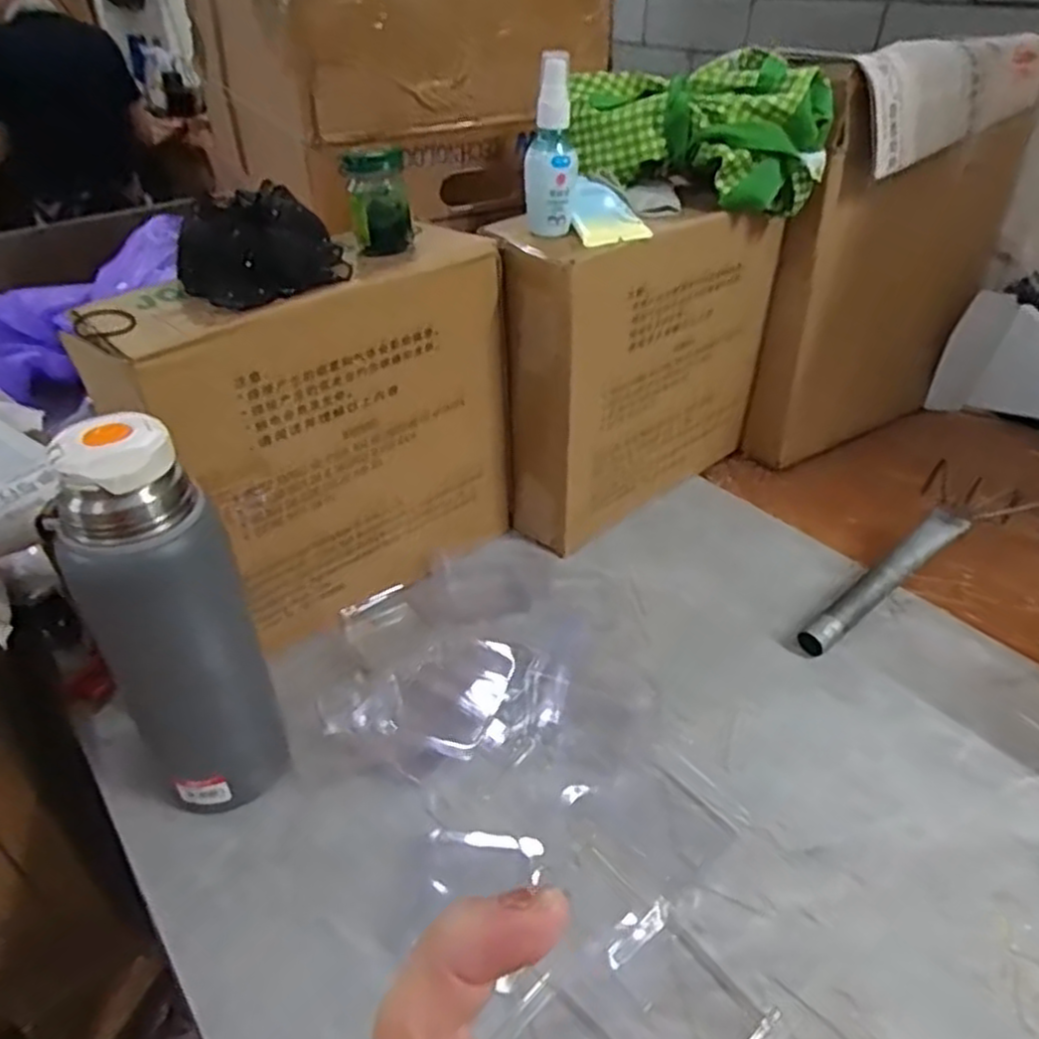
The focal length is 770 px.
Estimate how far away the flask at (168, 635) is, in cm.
44.4
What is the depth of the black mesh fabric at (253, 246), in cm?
50.3
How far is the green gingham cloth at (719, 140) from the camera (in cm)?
63.6
